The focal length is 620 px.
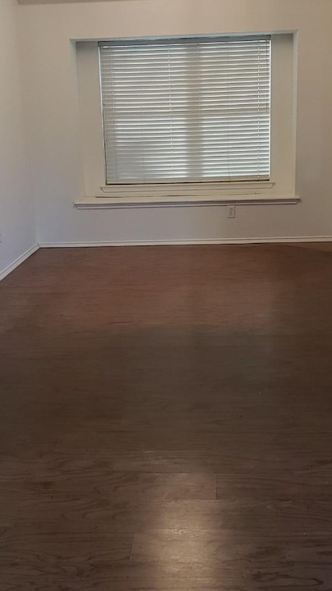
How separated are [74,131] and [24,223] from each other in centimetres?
98

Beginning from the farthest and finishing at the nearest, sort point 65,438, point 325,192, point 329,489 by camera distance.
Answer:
1. point 325,192
2. point 65,438
3. point 329,489

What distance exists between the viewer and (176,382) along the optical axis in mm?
2994

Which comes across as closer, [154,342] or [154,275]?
[154,342]

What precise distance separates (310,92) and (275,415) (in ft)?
12.2

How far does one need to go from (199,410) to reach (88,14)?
4.11 metres

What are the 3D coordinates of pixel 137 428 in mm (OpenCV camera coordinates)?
(-117, 550, 2586)

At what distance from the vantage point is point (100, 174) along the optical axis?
239 inches

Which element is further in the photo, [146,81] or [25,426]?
[146,81]

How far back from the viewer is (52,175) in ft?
19.0

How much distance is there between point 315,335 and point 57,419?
158 centimetres

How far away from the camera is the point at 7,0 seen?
5.08 meters

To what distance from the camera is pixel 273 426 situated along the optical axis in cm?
256

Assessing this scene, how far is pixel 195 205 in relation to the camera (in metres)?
5.81

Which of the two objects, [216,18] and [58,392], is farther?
[216,18]

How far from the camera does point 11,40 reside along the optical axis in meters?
5.22

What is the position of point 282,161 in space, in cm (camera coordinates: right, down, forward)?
(113, -131, 594)

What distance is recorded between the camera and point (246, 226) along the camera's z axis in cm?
586

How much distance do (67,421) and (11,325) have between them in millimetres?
1349

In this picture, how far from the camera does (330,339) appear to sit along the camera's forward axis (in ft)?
11.3

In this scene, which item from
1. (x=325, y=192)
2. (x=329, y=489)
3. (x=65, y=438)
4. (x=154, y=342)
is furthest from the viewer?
(x=325, y=192)

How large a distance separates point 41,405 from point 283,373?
117 centimetres

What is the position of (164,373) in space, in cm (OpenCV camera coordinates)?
(-1, 38, 310)
